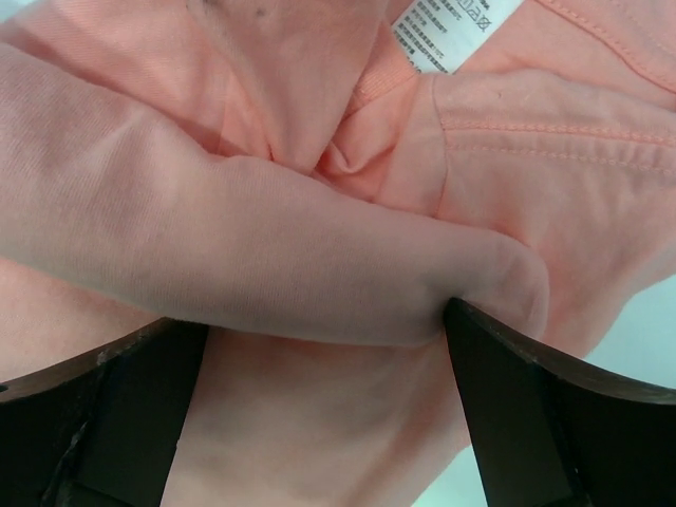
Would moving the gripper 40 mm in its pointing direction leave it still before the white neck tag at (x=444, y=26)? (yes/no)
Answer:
yes
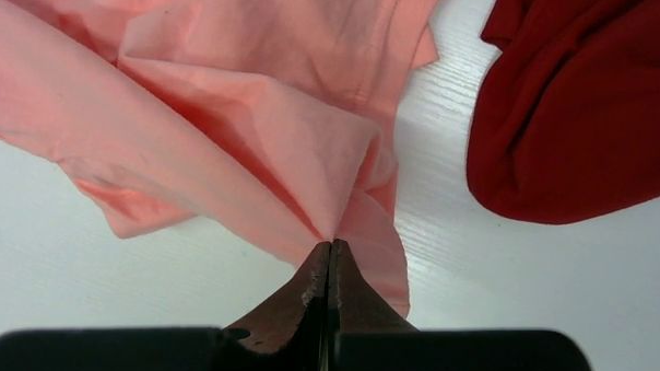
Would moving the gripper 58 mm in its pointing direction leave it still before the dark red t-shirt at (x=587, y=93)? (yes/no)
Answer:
yes
